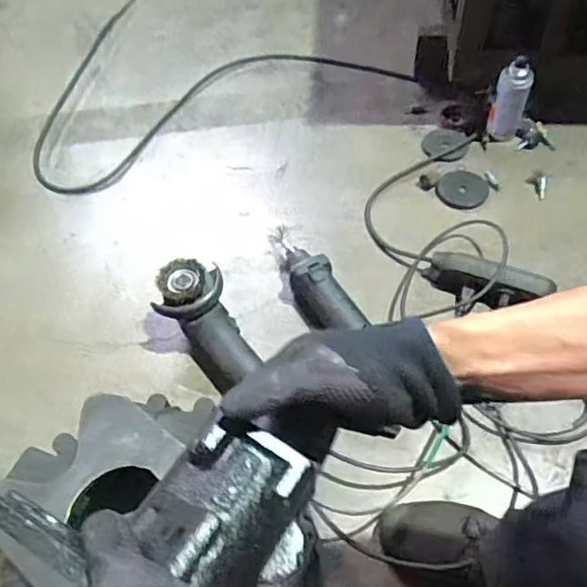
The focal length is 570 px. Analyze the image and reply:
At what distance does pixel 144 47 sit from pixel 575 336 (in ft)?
4.267

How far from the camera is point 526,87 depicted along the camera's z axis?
40.55 inches

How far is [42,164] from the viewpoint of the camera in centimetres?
113.0

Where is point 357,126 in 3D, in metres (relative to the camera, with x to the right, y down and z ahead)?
(0.130, -0.336, 1.154)

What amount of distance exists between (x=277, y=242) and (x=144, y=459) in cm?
46.6

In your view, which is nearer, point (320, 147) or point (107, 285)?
point (107, 285)

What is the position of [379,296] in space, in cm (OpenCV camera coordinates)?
(13.9, 0.5, 90.9)

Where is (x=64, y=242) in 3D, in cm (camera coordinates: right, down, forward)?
(-39.8, -8.9, 101.3)

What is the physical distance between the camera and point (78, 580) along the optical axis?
0.307 m

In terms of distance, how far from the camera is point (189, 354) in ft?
2.811

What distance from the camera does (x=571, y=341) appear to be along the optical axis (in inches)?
12.99

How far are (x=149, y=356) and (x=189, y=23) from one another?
0.872 m

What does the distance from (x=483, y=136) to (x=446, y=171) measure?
129 mm

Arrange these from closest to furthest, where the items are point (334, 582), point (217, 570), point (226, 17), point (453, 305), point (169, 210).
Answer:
point (217, 570) < point (334, 582) < point (453, 305) < point (169, 210) < point (226, 17)

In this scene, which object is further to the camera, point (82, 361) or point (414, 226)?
point (414, 226)

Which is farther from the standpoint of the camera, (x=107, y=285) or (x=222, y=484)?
(x=107, y=285)

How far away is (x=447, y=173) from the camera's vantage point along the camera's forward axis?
1045 millimetres

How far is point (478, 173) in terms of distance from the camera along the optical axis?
1.042 metres

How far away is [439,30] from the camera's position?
120.3 cm

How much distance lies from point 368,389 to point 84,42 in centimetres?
138.2

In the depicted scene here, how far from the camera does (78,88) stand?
49.44 inches

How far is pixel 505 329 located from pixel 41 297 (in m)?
0.799

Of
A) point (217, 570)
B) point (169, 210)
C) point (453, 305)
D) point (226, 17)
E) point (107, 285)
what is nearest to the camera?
point (217, 570)
